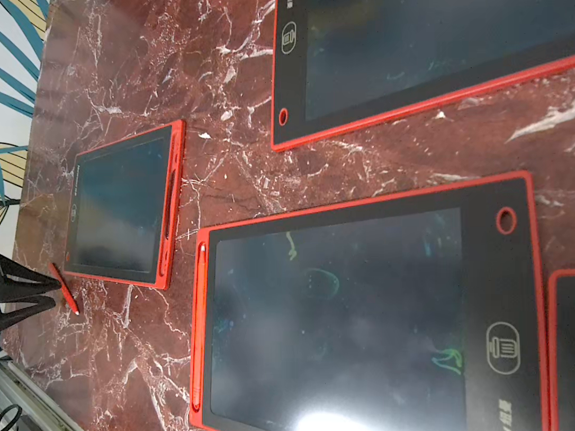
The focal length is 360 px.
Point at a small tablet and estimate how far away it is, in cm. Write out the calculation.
Pixel: (125, 199)
Endpoints: (116, 280), (132, 136)
Apparent size = √((132 − 116)² + (280 − 136)²) = 145 px
Physical size ≈ 14.1 cm
Distance from the camera = focal length × physical size / apparent size = 360 × 14.1 / 145 = 35.0 cm
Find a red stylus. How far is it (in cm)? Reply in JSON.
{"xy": [54, 269], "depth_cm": 47.6}
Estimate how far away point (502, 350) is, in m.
0.15
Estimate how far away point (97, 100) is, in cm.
44.2
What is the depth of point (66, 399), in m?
0.43
